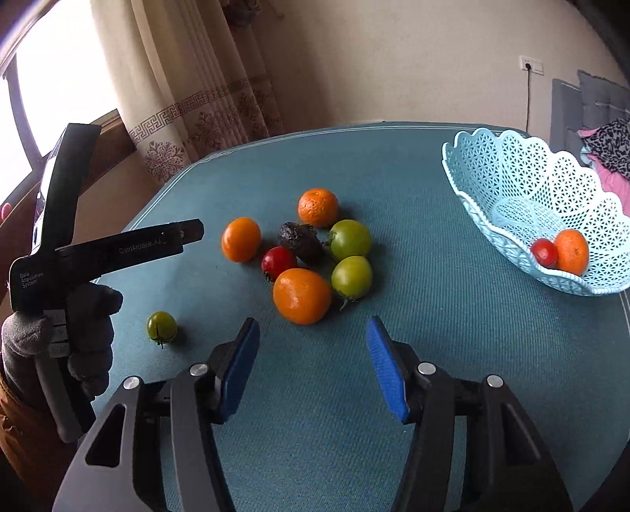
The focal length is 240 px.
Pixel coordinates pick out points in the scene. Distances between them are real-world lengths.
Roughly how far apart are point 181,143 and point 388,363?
29.51 inches

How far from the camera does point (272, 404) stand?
134 millimetres

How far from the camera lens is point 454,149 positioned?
0.591 ft

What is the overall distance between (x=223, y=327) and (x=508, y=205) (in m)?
0.292

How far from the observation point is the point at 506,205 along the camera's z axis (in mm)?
182

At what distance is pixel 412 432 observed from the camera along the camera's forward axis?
0.332 feet

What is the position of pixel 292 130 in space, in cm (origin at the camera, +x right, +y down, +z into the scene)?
(-12.4, -80.4, 134.7)

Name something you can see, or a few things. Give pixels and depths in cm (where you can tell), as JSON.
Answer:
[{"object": "red tomato", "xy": [544, 252]}, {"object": "teal table mat", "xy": [432, 315], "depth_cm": 14.6}, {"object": "light blue basket", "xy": [491, 204], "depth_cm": 18.8}, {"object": "dark wrinkled fruit", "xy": [301, 240], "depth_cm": 18.1}]

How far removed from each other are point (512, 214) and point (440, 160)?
0.445 feet

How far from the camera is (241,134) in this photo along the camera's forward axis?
90.6 cm

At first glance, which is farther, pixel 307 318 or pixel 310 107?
pixel 310 107

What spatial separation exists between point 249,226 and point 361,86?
1.273 m

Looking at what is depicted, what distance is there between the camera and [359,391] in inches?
5.02

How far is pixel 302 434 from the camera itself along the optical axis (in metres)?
0.117

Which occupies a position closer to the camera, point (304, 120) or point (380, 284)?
point (380, 284)

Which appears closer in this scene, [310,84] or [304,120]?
[310,84]

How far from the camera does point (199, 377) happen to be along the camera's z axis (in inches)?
2.67

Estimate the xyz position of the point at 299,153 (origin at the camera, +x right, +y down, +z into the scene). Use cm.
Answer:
(-2.3, -18.0, 38.2)
